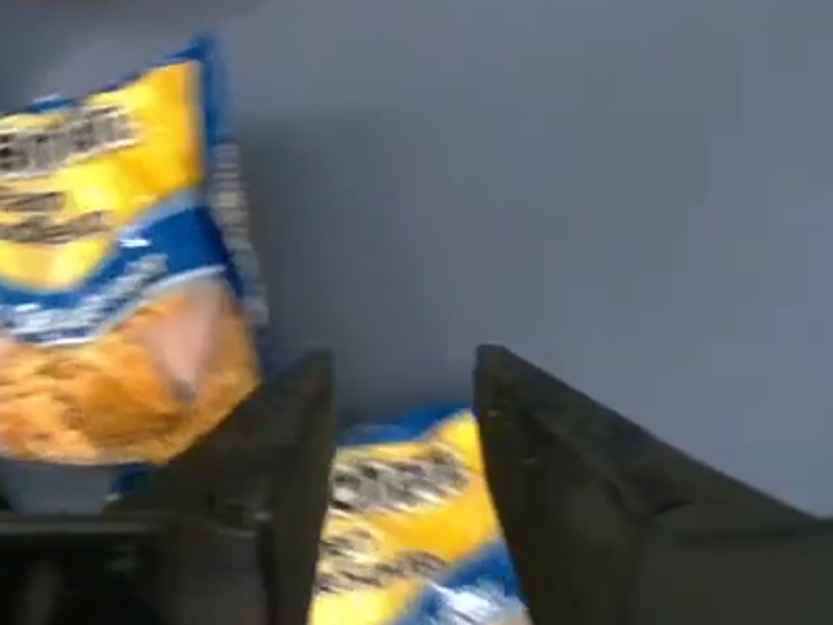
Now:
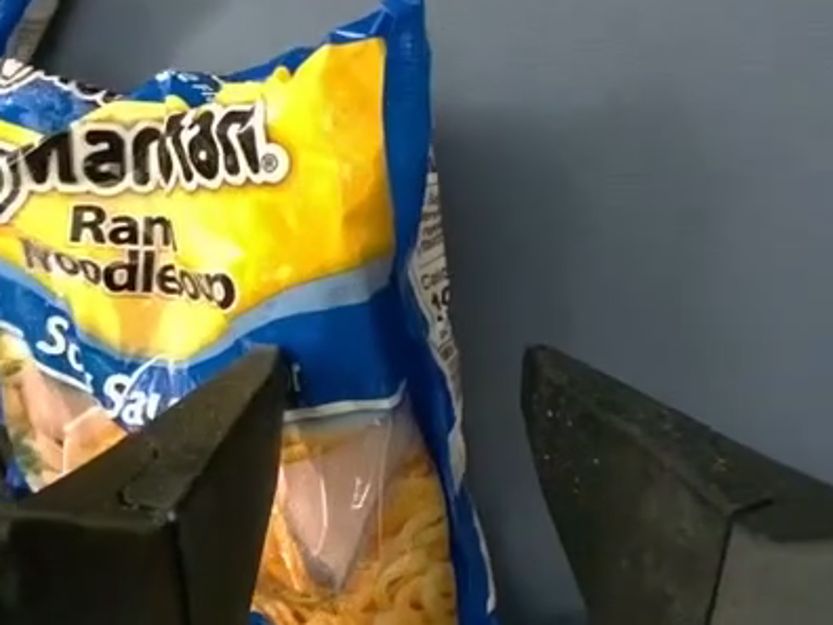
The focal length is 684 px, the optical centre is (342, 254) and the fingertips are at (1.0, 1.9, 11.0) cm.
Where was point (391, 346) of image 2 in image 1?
[211, 235]
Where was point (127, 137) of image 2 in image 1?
[23, 137]
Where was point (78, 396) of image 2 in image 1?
out of view
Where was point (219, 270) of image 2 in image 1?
[97, 207]
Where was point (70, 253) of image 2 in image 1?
out of view
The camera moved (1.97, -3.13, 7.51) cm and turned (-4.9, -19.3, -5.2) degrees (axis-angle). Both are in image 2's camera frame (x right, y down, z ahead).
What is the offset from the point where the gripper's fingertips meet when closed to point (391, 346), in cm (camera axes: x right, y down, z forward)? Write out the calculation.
Same point in image 1: (211, 235)
Lens distortion: small
Corrected for the turn = (211, 235) rotated by (4.9, 19.3, 5.2) degrees = (448, 175)
Disparity in y = 175 - 346 = -171 px
Pixels from centre = 175 - 254 = -79 px
Depth = (focal length * move down - pixels from centre * move ahead) / disparity = (684 * (-3.13) - (-79) * 7.51) / (-171) = (-2140.92 - (-593.29)) / (-171) = -1547.63 / (-171) = 9.1 cm
Right of the camera = (x - centre x) * depth / focal length = (391 - 342) * 9.1 / 684 = 0.7 cm
Down from the camera = (y - centre y) * depth / focal length = (346 - 254) * 9.1 / 684 = 1.2 cm
Offset = (right, down, depth) - fingertips = (0.7, 1.2, 9.1) - (1.0, 1.9, 11.0) = (-0.3, -0.7, -1.9) cm
Would the fingertips close on that exact spot? maybe
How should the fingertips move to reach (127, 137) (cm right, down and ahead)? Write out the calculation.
Same point in image 1: (23, 137)
Lens distortion: small
Corrected for the turn = (23, 137) rotated by (4.9, 19.3, 5.2) degrees = (283, 72)
Disparity in x = 283 - 127 = 156 px
Pixels from centre = 283 - 342 = -59 px
Depth = (focal length * move right - pixels from centre * move ahead) / disparity = (684 * 1.97 - (-59) * 7.51) / 156 = (1347.48 - (-443.09)) / 156 = 1790.57 / 156 = 11.5 cm
Right of the camera = (x - centre x) * depth / focal length = (127 - 342) * 11.5 / 684 = -3.6 cm
Down from the camera = (y - centre y) * depth / focal length = (137 - 254) * 11.5 / 684 = -2.0 cm
Offset = (right, down, depth) - fingertips = (-3.6, -2.0, 11.5) - (1.0, 1.9, 11.0) = (-4.6, -3.9, 0.5) cm
Would the fingertips close on that exact spot? no
